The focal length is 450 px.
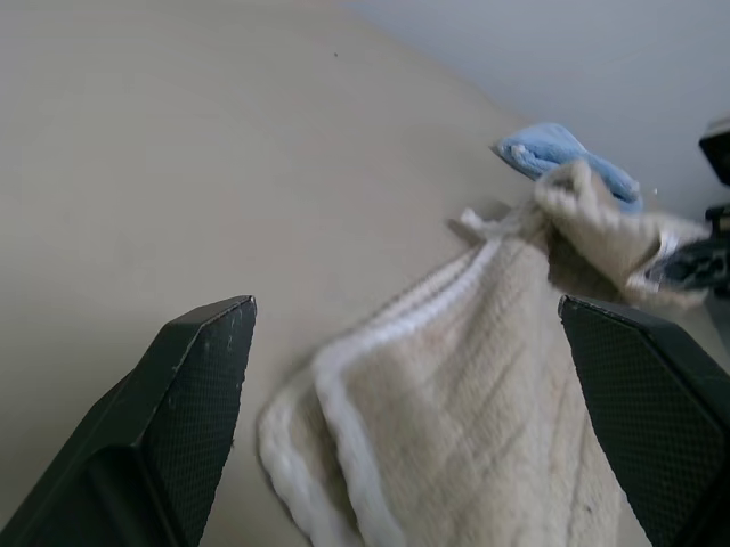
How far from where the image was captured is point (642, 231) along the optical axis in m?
0.255

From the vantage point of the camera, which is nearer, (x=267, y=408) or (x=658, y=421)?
(x=658, y=421)

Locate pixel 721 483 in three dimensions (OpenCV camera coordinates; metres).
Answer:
(0.046, 0.027, 0.057)

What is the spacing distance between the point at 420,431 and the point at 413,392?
0.016m

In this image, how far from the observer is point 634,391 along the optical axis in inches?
2.97

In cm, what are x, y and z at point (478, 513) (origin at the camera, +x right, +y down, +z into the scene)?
(3.4, 7.0, 13.1)

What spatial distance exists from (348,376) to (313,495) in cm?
4.2

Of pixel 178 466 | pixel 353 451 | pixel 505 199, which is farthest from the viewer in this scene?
pixel 505 199

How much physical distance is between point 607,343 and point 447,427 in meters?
0.080

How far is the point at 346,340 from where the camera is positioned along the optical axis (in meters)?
0.168

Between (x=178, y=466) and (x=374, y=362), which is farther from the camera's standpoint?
(x=374, y=362)

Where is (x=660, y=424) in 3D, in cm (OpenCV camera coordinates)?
(4.6, 2.3, 6.8)

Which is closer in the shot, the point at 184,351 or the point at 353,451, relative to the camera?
the point at 184,351

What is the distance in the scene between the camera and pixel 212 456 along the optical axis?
7.5 centimetres

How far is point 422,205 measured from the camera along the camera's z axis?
28.9 cm

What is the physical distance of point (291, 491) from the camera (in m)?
0.118

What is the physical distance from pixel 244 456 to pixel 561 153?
0.464m

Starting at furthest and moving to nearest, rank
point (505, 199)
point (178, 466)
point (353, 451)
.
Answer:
point (505, 199) → point (353, 451) → point (178, 466)

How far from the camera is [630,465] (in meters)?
0.077

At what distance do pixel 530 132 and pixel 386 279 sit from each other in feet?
1.190

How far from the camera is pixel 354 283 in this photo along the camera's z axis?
0.658 ft

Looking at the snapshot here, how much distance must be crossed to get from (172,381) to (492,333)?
0.558ft

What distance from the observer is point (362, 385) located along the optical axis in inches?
6.01
